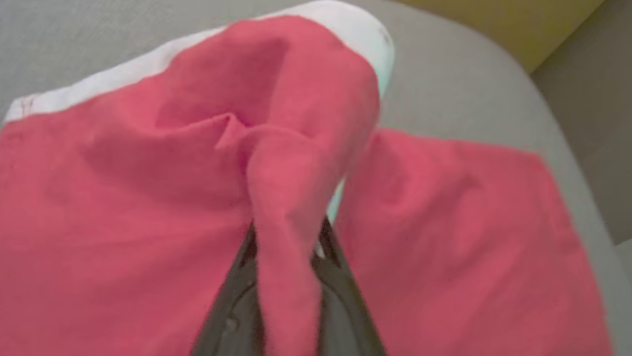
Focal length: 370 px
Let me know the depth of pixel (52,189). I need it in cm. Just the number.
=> 13.5
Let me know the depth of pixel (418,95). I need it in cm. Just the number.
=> 29.9
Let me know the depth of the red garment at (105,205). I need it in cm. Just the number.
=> 13.0
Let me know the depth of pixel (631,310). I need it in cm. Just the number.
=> 25.7
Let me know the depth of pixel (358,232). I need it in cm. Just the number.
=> 16.9
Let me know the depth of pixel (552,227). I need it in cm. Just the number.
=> 24.3
